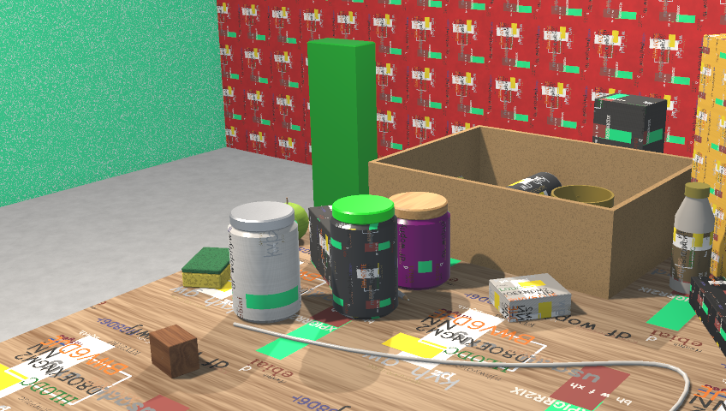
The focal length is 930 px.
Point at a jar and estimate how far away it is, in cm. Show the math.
Location: (422, 240)
Edge pixels: (418, 192), (428, 289)
Size in pixels = sqrt((428 - 418)^2 + (289 - 192)^2) = 98 px
Actual size ≈ 13.2 cm
Depth = focal length * actual size / size in pixels = 930 * 13.2 / 98 = 125.3 cm
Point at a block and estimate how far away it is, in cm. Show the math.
Location: (174, 351)
Edge pixels: (171, 326), (177, 376)
Size in pixels = sqrt((177 - 171)^2 + (376 - 326)^2) = 50 px
Actual size ≈ 5.8 cm
Depth = focal length * actual size / size in pixels = 930 * 5.8 / 50 = 107.9 cm
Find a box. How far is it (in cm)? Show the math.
Location: (529, 297)
Edge pixels: (491, 302), (569, 292)
Size in pixels = sqrt((569 - 491)^2 + (302 - 292)^2) = 79 px
Actual size ≈ 9.8 cm
Depth = focal length * actual size / size in pixels = 930 * 9.8 / 79 = 115.4 cm
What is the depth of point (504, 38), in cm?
384.7
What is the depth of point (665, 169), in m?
1.42
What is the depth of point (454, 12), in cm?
397.8
